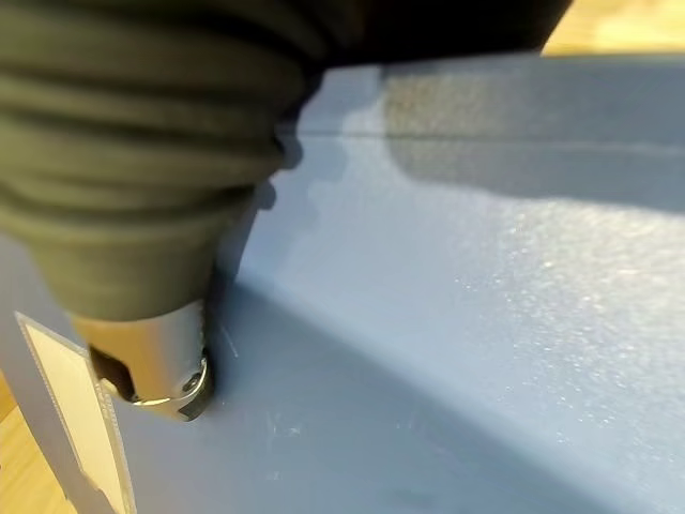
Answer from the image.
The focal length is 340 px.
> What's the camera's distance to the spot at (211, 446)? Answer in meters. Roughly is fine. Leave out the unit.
0.12
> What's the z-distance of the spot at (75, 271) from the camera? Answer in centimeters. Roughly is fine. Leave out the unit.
7
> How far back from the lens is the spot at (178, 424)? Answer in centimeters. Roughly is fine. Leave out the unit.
13
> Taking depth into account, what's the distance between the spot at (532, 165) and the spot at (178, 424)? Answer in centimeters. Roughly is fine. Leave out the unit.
14
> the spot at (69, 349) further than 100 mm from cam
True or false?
true
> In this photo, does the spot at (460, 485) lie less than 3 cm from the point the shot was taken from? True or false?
false
